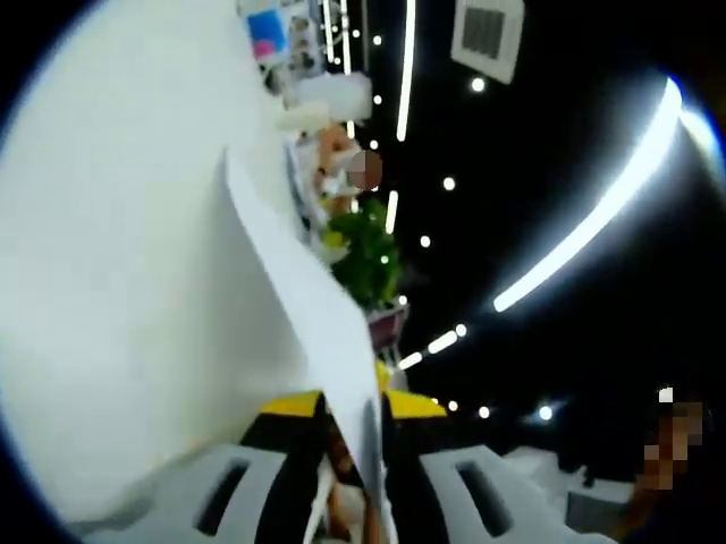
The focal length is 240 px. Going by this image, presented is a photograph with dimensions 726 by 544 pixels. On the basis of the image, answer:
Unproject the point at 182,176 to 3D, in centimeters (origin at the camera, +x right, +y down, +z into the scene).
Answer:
(-8.6, -5.1, 8.5)

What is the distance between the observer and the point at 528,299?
2.414 m

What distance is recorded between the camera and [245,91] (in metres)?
0.210

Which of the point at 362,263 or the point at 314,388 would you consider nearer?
the point at 314,388

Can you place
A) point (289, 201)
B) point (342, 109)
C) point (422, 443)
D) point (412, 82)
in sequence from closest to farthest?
point (422, 443), point (289, 201), point (412, 82), point (342, 109)

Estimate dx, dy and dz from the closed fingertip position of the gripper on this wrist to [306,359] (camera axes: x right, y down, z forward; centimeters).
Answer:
(-6.8, 5.1, 17.6)

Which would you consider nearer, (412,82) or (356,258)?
(356,258)

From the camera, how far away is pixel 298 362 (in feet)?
0.828

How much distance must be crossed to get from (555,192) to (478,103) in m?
1.434

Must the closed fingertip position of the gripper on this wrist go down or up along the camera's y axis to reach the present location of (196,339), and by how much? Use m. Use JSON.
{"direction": "up", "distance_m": 0.027}

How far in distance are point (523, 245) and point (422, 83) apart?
9.663ft

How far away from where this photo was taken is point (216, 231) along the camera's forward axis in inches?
4.79

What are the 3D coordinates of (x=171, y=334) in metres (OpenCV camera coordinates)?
(-0.066, 0.019, 0.065)

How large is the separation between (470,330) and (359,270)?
145.57 inches

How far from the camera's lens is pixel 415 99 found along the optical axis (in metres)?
3.185

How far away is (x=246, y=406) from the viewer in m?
0.104

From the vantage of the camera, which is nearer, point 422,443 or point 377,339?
point 422,443

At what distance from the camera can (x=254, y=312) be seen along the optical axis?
0.161 m

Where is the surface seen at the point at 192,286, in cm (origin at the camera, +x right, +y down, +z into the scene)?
(-7.3, 0.2, 8.7)

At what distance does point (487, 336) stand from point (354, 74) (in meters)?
5.759

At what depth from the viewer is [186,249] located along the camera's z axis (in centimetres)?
8.7

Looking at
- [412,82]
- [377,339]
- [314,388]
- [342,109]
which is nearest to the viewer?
[314,388]

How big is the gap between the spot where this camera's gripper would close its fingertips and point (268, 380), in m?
0.066

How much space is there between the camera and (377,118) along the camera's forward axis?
15.126ft

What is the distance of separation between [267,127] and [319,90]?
4.996m

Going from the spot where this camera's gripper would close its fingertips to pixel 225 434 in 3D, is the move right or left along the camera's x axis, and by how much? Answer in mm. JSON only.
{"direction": "left", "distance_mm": 54}

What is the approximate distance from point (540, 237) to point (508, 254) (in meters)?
0.584
